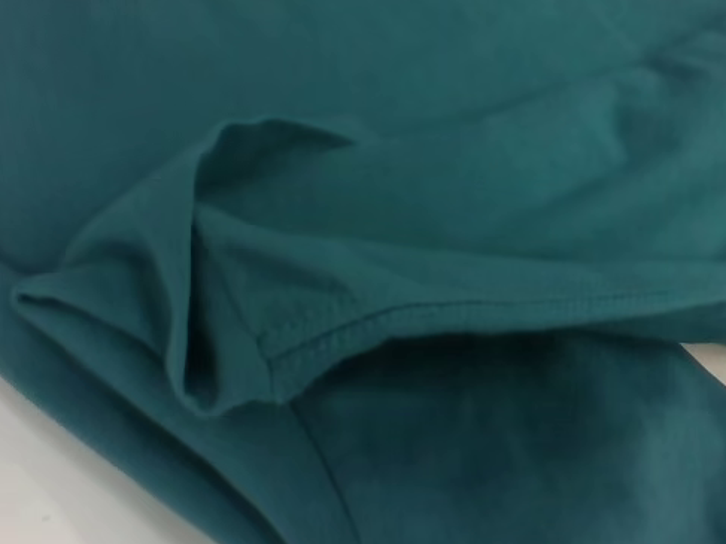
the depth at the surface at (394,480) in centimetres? 22.9 centimetres
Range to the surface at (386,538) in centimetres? 22.0 centimetres
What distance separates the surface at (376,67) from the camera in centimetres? 30.7 centimetres
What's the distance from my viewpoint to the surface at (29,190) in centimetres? 25.3 centimetres
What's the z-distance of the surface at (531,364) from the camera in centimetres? 25.9 centimetres
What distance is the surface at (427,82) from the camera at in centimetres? 30.9 centimetres
